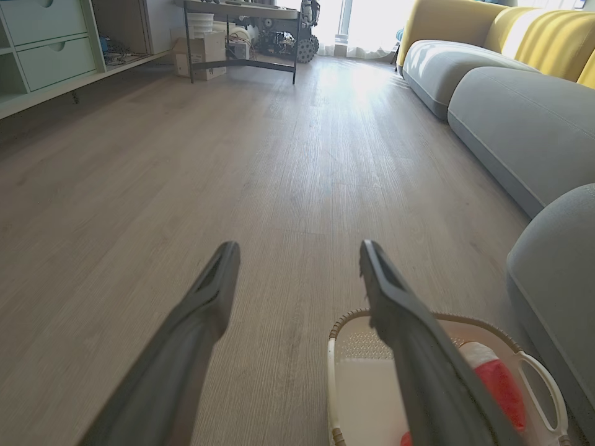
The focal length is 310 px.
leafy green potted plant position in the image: not in frame
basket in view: yes
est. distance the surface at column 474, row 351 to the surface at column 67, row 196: 1.14 m
